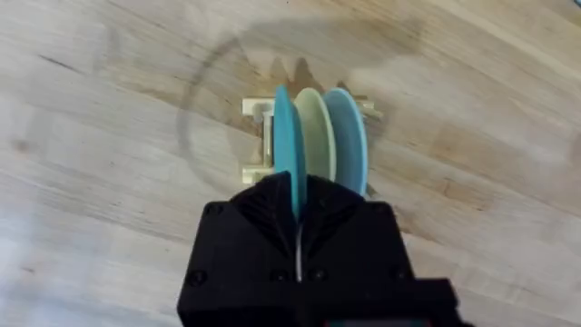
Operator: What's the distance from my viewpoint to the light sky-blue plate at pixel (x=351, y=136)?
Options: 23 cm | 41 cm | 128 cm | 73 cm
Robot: 23 cm
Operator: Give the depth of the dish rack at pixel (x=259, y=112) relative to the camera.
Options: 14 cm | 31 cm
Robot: 31 cm
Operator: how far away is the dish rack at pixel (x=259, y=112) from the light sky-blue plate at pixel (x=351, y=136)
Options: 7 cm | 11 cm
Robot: 11 cm
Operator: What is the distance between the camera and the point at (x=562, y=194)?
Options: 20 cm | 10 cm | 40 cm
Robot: 40 cm
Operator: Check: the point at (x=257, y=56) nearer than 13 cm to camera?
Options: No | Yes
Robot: No
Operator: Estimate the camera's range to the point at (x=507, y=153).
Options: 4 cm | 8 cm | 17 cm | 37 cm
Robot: 37 cm
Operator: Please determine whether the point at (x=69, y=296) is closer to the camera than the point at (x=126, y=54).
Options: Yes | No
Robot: No
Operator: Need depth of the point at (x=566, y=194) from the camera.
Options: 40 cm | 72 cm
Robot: 40 cm
